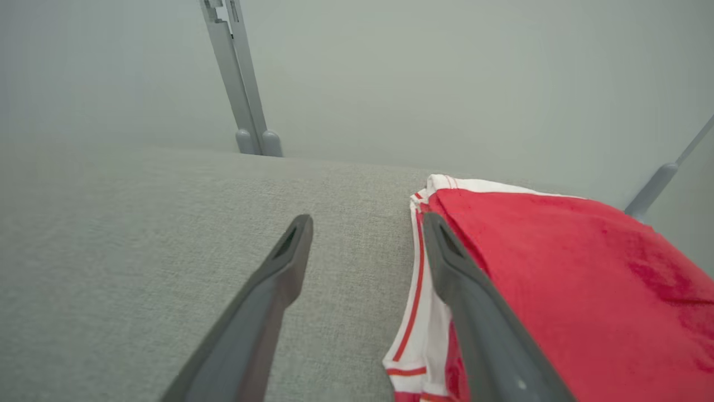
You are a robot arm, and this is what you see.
**Question:** How far off is pixel (192, 242) from whoever took this picture in cm? No need to be exact. Answer in JSON.
**Answer:** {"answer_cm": 24}

**Question:** Please tell me the depth of pixel (189, 188) as seen from the camera. (in cm) No need to be exact. Answer in JSON.
**Answer:** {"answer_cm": 30}

**Question:** Which lies at a shorter distance from the camera: pixel (592, 194) or pixel (102, 329)? Answer in JSON.
**Answer:** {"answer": "pixel (102, 329)"}

**Question:** Estimate depth: pixel (328, 266). (in cm) No need to be exact. Answer in JSON.
**Answer:** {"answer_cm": 22}

